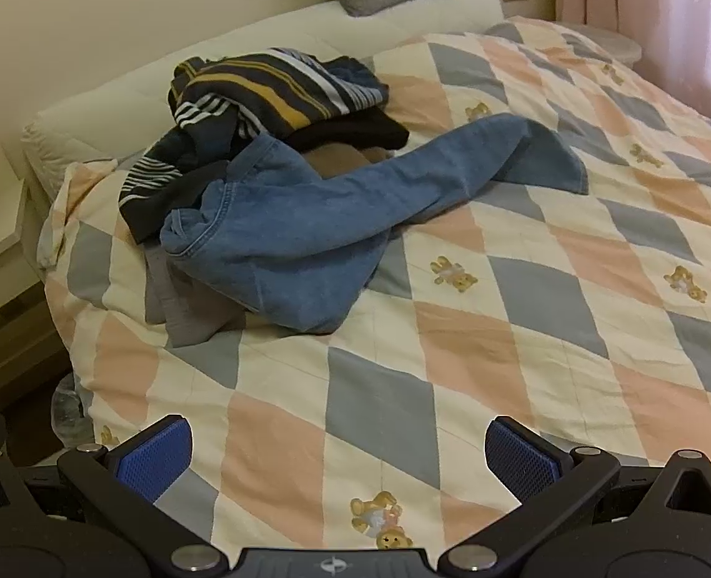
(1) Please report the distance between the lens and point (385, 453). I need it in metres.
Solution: ~0.458 metres
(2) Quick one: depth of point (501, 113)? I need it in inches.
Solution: ~31.0 inches
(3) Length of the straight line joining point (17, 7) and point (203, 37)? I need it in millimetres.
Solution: ~544 millimetres
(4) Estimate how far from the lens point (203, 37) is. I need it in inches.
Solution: ~44.1 inches
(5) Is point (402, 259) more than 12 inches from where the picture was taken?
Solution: yes
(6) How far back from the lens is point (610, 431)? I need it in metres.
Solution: ~0.437 metres
